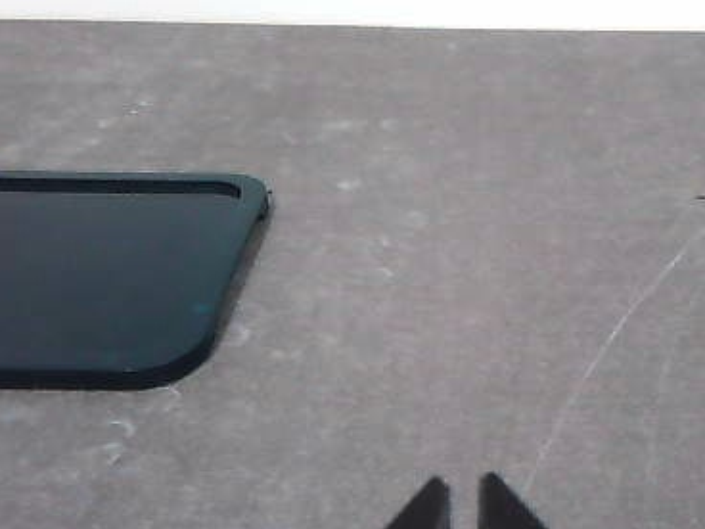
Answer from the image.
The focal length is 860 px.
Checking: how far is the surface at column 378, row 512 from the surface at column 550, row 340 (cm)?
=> Approx. 11.2 centimetres
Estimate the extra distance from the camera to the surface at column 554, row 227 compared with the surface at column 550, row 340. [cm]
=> Approx. 7.7 centimetres
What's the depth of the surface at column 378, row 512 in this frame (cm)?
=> Approx. 26.8 centimetres
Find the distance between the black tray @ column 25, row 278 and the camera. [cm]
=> Approx. 38.7 centimetres
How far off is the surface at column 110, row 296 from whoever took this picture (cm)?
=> Approx. 37.1 centimetres
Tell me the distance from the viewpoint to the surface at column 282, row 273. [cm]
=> Approx. 39.2 centimetres
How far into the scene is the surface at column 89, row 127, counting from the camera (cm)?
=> Approx. 53.9 centimetres
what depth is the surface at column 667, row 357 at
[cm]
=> Approx. 32.7 centimetres
